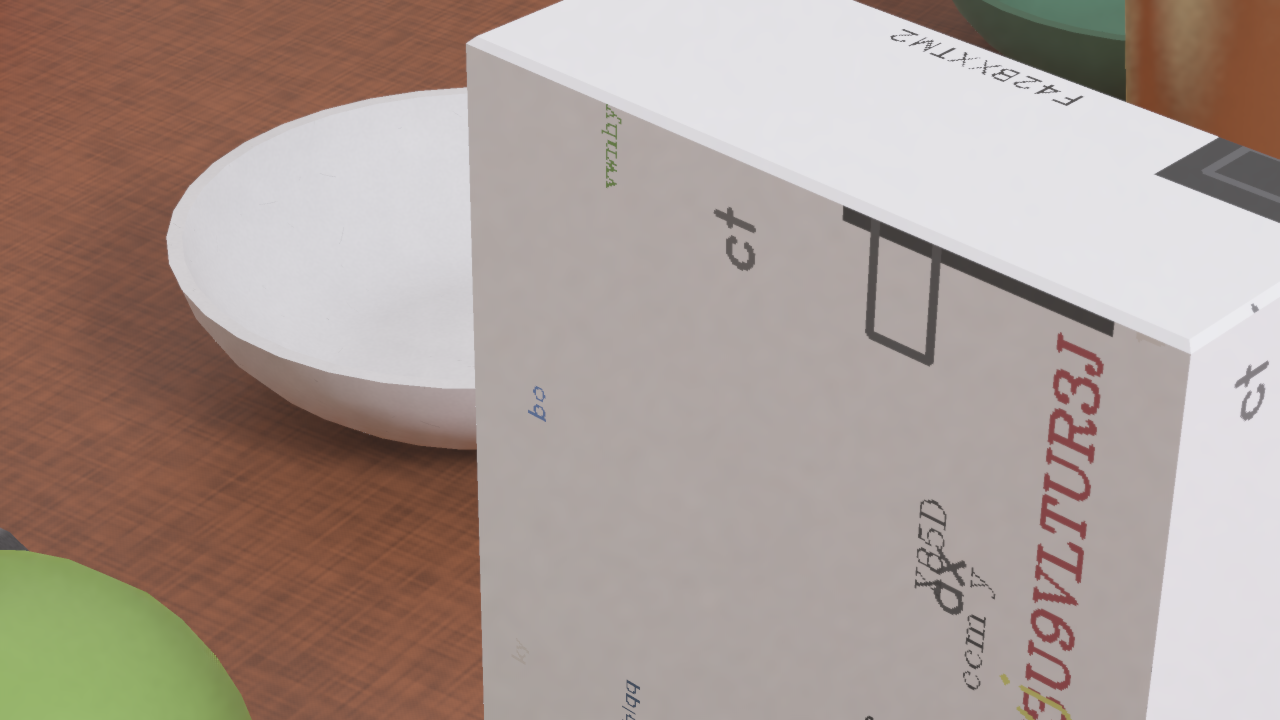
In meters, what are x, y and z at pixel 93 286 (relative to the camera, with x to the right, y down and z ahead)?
(-0.116, -0.016, 0.612)

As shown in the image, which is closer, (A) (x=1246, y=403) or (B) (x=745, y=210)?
(A) (x=1246, y=403)

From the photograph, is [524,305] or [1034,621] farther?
[524,305]

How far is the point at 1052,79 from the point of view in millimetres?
288

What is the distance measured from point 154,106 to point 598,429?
40.3 centimetres

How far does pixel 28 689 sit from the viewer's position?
0.375 m

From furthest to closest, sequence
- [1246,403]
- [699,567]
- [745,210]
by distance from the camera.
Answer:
[699,567]
[745,210]
[1246,403]

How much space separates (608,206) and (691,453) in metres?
0.027

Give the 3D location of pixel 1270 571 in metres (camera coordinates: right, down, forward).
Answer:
(0.060, 0.020, 0.273)

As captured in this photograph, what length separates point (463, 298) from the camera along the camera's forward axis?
600 millimetres

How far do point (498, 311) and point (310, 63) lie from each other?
0.409 m

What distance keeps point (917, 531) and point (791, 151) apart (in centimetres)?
3.8

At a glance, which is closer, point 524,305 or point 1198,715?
point 1198,715

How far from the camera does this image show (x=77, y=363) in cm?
58.5

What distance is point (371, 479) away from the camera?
549mm

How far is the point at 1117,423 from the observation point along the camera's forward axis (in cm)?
25.3

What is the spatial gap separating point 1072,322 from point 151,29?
1.656 ft

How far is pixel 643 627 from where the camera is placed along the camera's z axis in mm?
313

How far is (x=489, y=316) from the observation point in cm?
31.1

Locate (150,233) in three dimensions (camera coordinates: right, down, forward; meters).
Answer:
(-0.108, -0.028, 0.632)

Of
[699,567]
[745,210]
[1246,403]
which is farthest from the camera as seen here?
[699,567]

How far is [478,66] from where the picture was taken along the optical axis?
297mm

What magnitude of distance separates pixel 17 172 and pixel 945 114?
1.356 ft
